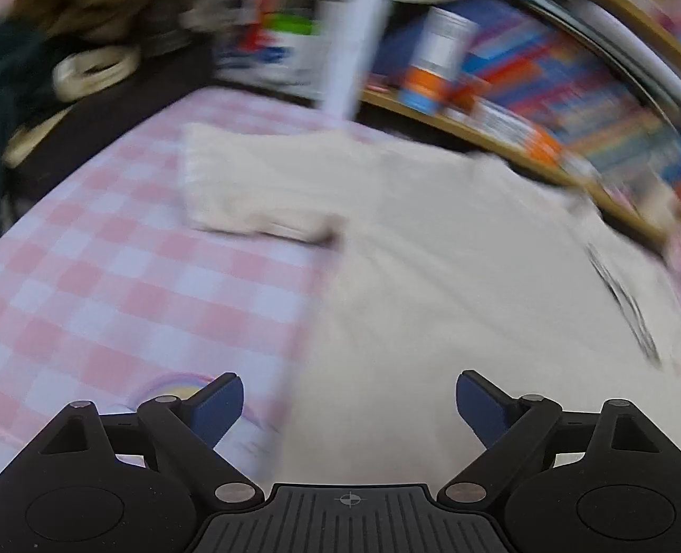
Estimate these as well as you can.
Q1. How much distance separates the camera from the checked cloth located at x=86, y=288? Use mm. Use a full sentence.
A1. Relative to the camera, the checked cloth located at x=86, y=288 sits at a depth of 206 mm.

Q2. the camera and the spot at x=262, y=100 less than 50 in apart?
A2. Yes.

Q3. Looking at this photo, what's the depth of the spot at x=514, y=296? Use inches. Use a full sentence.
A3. Along the camera's viewing axis, the spot at x=514, y=296 is 12.3 in out.

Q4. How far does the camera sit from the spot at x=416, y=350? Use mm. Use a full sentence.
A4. In camera coordinates, the spot at x=416, y=350 has a depth of 242 mm.

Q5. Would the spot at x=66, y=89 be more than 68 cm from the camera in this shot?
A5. No.

